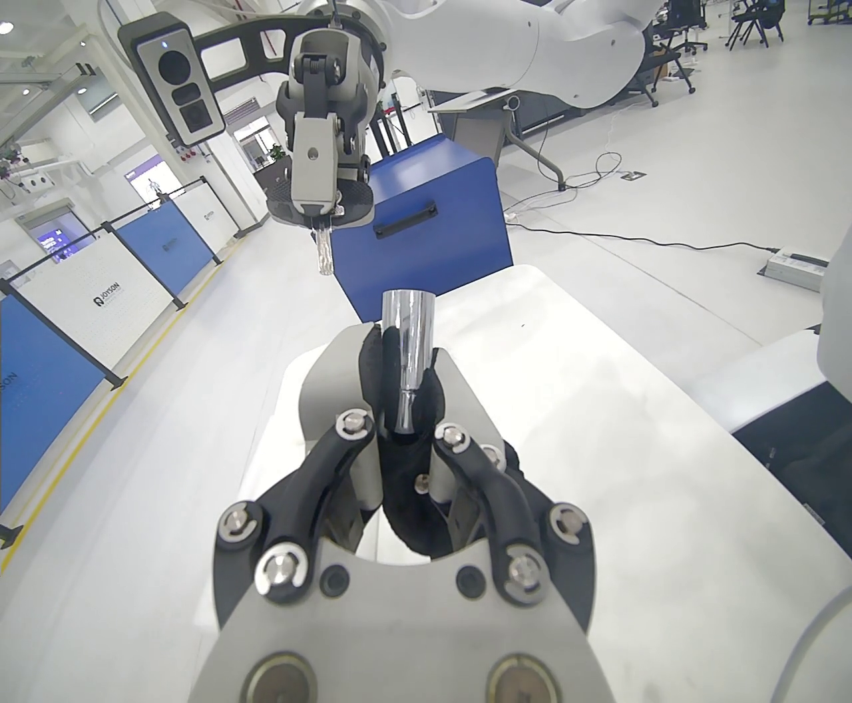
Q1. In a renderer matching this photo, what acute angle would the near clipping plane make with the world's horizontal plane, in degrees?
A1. Approx. 53°.

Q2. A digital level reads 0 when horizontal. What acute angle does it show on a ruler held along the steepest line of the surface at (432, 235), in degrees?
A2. Approx. 88°.

